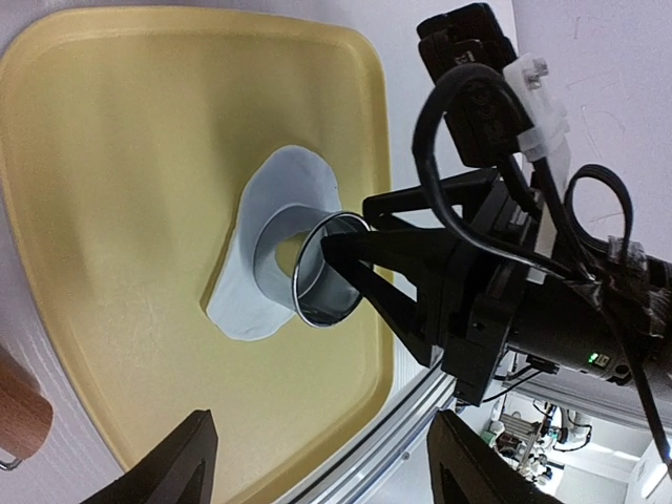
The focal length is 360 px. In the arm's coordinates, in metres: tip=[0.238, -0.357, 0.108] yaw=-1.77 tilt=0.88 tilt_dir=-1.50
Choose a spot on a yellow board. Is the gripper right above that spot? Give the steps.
Yellow board: pixel (141, 114)
Where the gripper would land: (171, 324)
Offset right in the picture ≈ -0.006 m
Offset up in the picture ≈ 0.097 m
Picture right, in the arm's axes = (cos(yaw), sin(yaw)) = (cos(-1.77), sin(-1.77)) = (-0.198, -0.980)
Picture up, in the arm's axes = (-sin(yaw), cos(yaw)) = (0.980, -0.198)
Move = offset right · picture right + offset up · picture up = -0.006 · (-0.198, -0.980) + 0.097 · (0.980, -0.198) = (0.096, -0.013) m
Goal = tip + move = (0.238, -0.357) + (0.096, -0.013) = (0.334, -0.370) m
Length of the move = √(0.096² + (-0.013)²) = 0.097 m
Lined up (within 0.02 m)? 0.097 ≥ 0.02, so no
